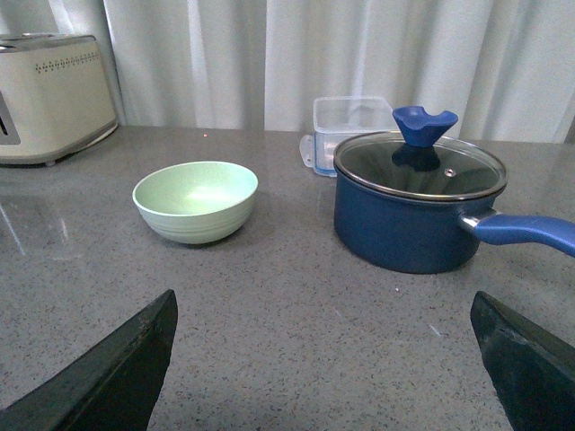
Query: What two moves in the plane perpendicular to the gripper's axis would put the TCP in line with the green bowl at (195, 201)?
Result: Left by 12.3 centimetres, then down by 13.2 centimetres
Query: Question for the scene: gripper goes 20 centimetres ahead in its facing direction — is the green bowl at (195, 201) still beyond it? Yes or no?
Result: Yes
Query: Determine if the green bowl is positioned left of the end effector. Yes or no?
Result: Yes
